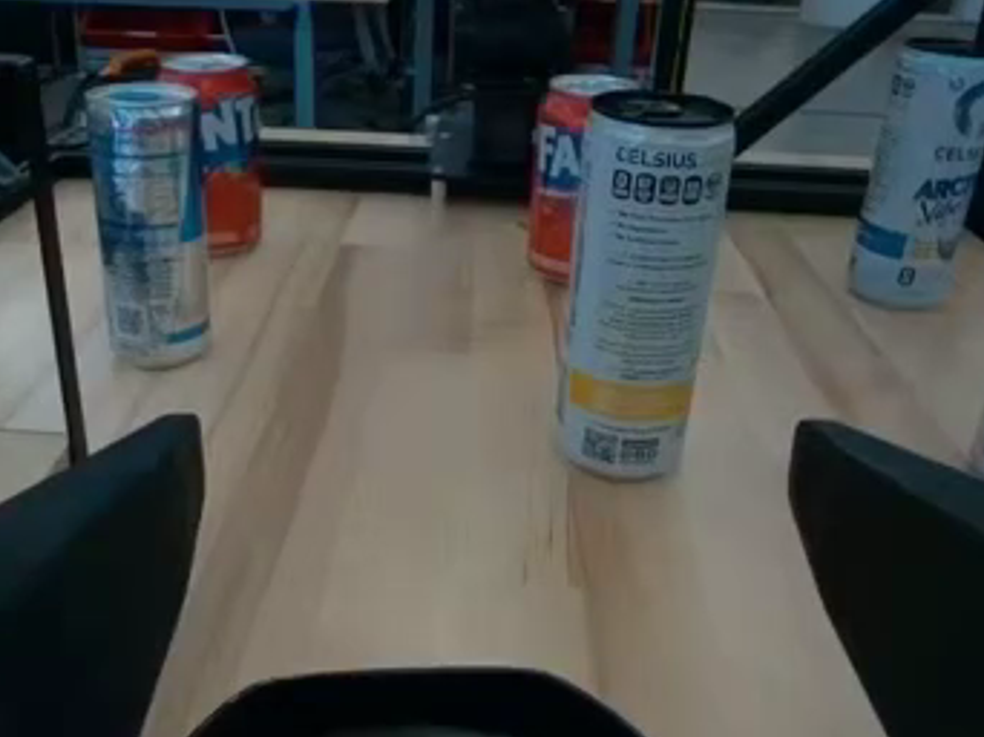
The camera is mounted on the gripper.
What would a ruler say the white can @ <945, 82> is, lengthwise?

0.155 m

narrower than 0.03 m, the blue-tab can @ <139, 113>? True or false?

false

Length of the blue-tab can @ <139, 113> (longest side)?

0.141 m

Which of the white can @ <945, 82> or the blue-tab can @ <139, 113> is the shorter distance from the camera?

the blue-tab can

